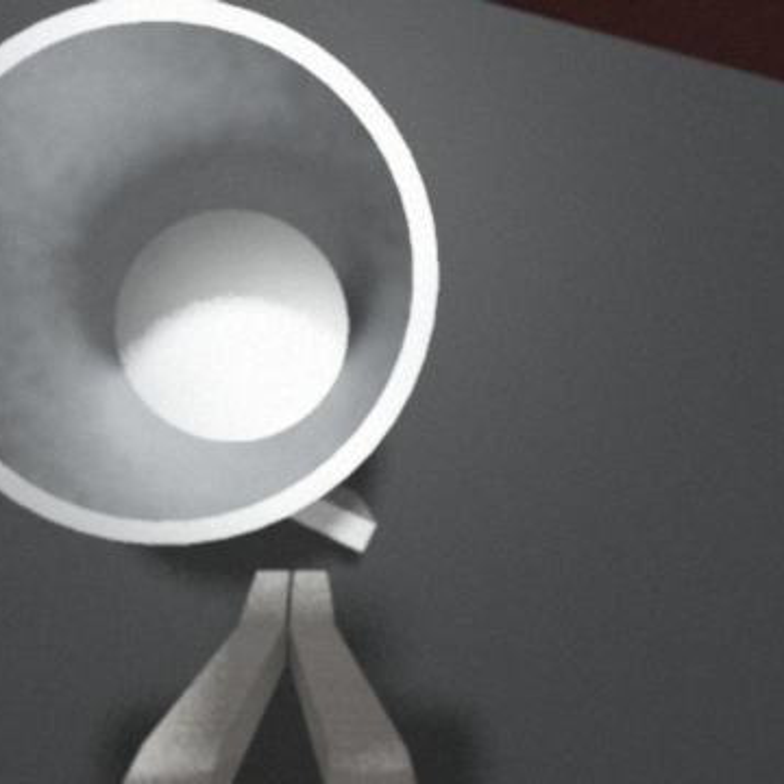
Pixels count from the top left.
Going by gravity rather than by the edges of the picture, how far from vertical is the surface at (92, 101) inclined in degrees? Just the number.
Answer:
1
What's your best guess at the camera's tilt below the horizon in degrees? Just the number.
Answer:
82
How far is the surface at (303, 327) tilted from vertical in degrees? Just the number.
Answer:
90
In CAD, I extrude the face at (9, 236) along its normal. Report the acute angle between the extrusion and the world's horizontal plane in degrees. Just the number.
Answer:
2
